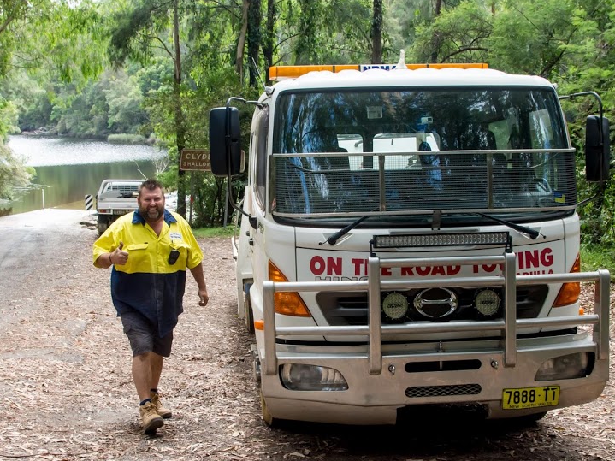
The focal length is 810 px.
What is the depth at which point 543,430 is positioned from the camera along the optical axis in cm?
586

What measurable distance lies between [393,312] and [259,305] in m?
1.19

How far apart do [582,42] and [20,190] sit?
5019 cm

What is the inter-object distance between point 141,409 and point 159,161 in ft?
106

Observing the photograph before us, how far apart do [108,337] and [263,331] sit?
537 cm

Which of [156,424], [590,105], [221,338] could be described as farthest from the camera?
[590,105]

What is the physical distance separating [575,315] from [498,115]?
1408mm

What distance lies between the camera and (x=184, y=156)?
2158cm

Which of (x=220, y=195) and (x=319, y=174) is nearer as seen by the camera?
(x=319, y=174)

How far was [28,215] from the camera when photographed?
47.6m

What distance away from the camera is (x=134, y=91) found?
5559 centimetres

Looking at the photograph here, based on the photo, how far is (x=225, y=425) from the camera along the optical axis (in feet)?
19.7

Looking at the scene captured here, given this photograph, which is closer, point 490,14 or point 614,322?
point 614,322

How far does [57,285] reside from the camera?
1481cm

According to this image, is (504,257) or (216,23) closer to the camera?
(504,257)

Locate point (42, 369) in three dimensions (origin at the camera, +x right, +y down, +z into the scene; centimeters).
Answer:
(-257, 135, 788)

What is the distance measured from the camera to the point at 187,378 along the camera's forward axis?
7.59 meters

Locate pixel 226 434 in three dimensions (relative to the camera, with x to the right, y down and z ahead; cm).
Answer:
(-58, 144, 579)

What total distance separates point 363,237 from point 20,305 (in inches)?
354

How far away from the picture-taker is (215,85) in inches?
992

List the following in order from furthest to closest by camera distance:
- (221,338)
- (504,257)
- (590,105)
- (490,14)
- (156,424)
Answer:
(490,14), (590,105), (221,338), (156,424), (504,257)

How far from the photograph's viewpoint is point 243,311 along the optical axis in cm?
870

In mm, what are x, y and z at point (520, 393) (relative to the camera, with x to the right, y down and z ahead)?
(1261, 962, 4840)
